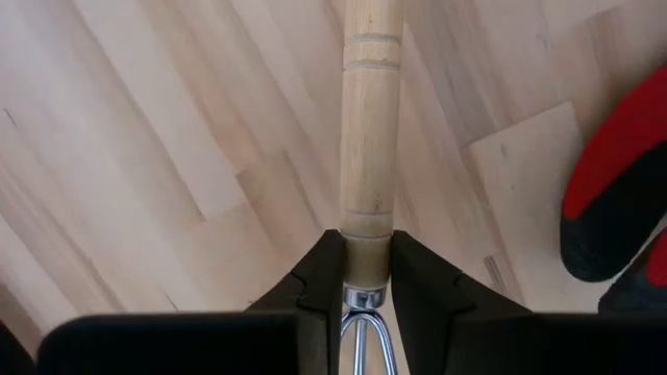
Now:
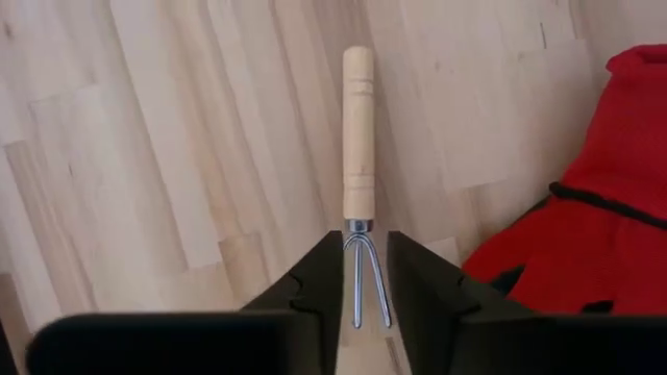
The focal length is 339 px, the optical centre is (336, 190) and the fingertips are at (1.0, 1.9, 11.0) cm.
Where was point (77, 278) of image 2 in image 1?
[72, 258]
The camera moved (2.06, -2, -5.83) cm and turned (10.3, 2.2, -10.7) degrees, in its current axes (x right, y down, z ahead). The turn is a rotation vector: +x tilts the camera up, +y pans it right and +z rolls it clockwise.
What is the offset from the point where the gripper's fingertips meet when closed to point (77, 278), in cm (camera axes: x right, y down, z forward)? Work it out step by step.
Same point in image 1: (72, 258)
Lens distortion: small
Without the rotation = (72, 258) rotated by (-10.3, -2.2, 10.7) degrees = (24, 271)
Shift in x = 24 − 77 = -53 px
Pixels from centre = 24 − 336 = -312 px
Depth = (focal length × move right − pixels from centre × move ahead) / shift = (339 × 2.06 − (-312) × (-5.83)) / (-53) = (698.34 − 1818.96) / (-53) = -1120.62 / (-53) = 21.1 cm
Right of the camera ≈ -16.4 cm
Down from the camera ≈ 5.6 cm
Offset = (right, down, depth) − fingertips = (-16.4, 5.6, 21.1) − (1.0, 1.9, 11.0) = (-17.4, 3.7, 10.1) cm
Between the fingers? no
